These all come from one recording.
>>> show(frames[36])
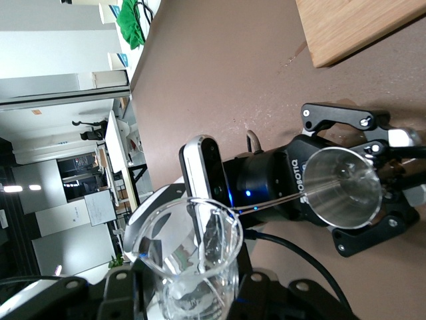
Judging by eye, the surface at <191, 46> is 542 millimetres from the camera.
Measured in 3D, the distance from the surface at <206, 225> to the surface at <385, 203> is 129 millimetres.
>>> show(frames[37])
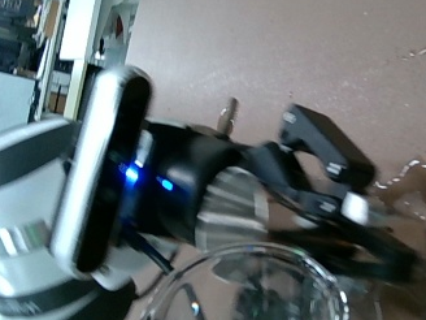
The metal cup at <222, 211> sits 218 millimetres from the camera.
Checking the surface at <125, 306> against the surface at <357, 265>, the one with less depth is the surface at <357, 265>.
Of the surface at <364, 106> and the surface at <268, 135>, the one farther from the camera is the surface at <268, 135>.
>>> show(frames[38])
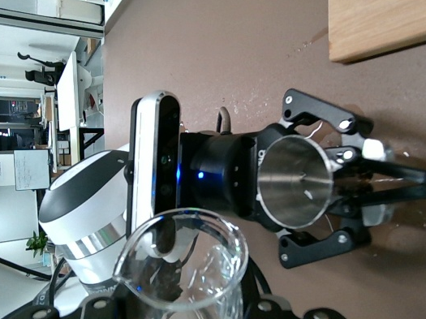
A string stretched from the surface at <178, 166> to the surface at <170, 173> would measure 9 millimetres.
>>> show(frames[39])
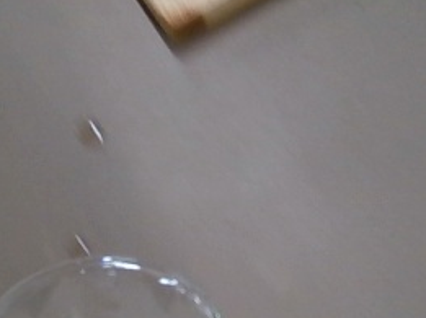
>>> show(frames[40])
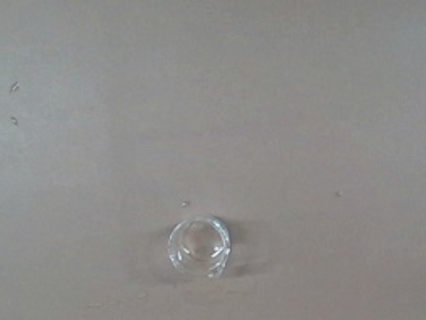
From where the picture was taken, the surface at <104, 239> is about 561 millimetres away.
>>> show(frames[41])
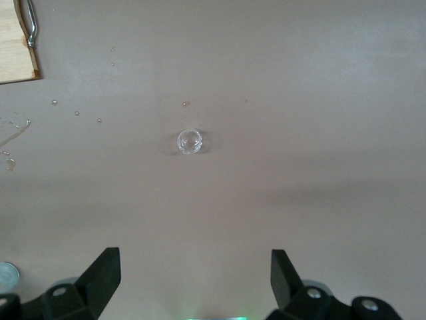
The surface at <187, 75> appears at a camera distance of 540 millimetres.
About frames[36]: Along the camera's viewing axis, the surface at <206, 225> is 162 millimetres out.
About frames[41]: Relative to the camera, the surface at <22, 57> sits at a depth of 517 millimetres.
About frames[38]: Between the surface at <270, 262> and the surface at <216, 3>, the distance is 375 millimetres.
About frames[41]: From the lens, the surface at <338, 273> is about 647 millimetres away.
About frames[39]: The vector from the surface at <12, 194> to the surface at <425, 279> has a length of 173 millimetres.
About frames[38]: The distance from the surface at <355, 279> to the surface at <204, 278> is 190 millimetres.
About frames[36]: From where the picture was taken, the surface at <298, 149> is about 229 millimetres away.
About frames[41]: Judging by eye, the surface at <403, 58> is 537 millimetres from the camera.
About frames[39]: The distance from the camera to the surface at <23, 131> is 280 millimetres.
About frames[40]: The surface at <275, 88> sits 552 millimetres from the camera.
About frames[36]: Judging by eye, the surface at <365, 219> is 175 millimetres from the camera.
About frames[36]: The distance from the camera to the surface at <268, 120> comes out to 372 millimetres.
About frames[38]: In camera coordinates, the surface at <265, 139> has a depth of 212 millimetres.
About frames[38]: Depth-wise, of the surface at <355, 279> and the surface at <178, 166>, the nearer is the surface at <178, 166>.
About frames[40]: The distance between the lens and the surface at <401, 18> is 547 millimetres.
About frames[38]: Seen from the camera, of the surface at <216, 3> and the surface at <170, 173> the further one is the surface at <216, 3>.
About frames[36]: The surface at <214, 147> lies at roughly 233 millimetres from the camera.
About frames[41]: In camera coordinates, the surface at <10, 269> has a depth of 628 millimetres.
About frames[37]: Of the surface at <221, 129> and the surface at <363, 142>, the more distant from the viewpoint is the surface at <221, 129>.
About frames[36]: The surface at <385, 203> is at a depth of 182 millimetres.
